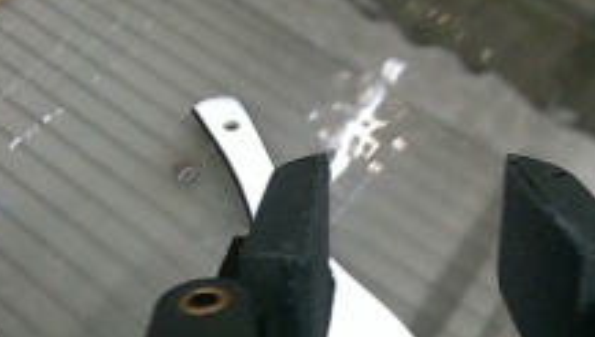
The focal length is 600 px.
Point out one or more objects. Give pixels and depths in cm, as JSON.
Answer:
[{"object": "ribbed tray floor", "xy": [31, 179], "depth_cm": 21.6}]

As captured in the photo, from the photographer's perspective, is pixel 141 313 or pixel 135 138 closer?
pixel 141 313

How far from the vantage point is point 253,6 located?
0.25 metres

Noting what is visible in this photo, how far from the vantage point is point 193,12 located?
25.1 cm

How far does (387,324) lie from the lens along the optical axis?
0.17 meters

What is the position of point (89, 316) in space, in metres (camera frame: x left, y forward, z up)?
(0.064, 0.193, -0.046)

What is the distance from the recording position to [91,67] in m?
0.24

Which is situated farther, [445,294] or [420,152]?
[420,152]

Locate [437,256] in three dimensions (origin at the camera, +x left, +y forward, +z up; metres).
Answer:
(-0.048, 0.200, -0.030)

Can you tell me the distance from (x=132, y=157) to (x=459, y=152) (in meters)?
0.12

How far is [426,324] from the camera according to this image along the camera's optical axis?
7.43 inches

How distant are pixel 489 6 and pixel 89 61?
0.498ft

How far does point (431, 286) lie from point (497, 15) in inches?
3.75

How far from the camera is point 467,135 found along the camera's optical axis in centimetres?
22.3

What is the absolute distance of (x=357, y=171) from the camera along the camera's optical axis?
216mm

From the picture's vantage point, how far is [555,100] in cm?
21.8

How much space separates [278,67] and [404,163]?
0.06m

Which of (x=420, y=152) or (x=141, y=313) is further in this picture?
(x=420, y=152)
